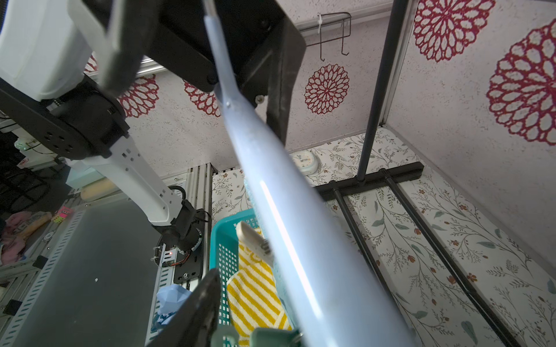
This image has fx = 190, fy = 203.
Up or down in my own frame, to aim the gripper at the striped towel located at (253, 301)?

down

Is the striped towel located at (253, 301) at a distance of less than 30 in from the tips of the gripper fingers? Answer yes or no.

yes

